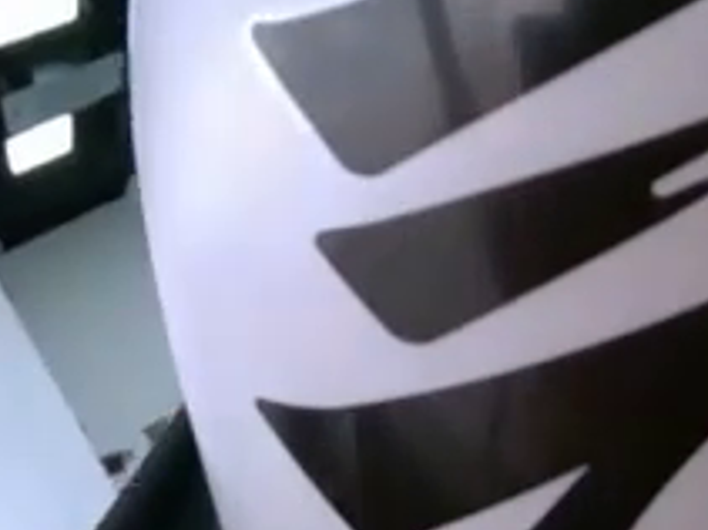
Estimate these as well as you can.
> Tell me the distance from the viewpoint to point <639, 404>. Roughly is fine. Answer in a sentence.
That's 6 cm.
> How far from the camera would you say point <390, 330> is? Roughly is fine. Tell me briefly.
6 cm from the camera.
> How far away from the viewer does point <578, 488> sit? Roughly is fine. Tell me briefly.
Roughly 6 cm from the viewpoint.
